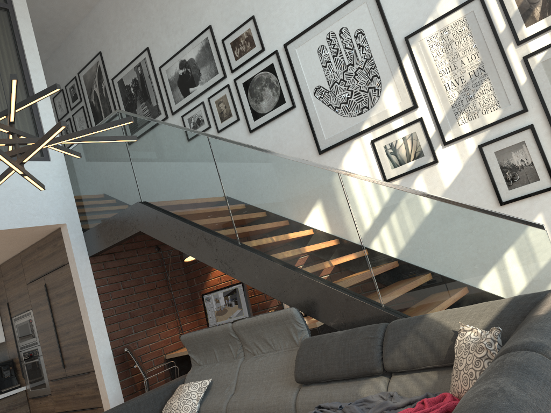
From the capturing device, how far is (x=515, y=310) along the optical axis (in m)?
2.32

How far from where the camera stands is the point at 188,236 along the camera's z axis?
4.11m

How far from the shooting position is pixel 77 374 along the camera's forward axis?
5.09 m

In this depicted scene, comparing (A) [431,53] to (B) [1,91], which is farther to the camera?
(B) [1,91]

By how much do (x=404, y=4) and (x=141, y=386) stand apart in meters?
4.53

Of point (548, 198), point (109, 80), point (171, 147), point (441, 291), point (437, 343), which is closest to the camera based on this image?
point (437, 343)

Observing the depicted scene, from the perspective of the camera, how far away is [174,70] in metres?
5.81

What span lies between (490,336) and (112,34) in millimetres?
6224

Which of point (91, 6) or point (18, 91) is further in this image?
point (91, 6)

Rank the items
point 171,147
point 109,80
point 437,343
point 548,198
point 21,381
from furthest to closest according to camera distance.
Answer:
point 109,80, point 21,381, point 171,147, point 548,198, point 437,343

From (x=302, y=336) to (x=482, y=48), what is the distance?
2569 mm

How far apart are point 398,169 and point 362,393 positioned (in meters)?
2.10

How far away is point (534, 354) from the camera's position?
4.84ft

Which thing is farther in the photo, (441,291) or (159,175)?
(159,175)

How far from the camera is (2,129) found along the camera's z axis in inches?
83.6

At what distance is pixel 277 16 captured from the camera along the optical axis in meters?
4.84

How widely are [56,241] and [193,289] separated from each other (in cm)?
167

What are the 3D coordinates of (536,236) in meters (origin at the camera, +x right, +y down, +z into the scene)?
(1.38, 0.16, 2.51)

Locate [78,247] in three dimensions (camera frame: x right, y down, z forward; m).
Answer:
(-2.08, 0.43, 5.04)

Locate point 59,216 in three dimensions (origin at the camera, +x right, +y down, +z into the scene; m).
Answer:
(-2.26, 0.10, 4.99)

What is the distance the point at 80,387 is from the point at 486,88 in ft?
16.0

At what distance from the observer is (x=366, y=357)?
2731 mm

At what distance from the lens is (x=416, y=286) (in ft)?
9.63
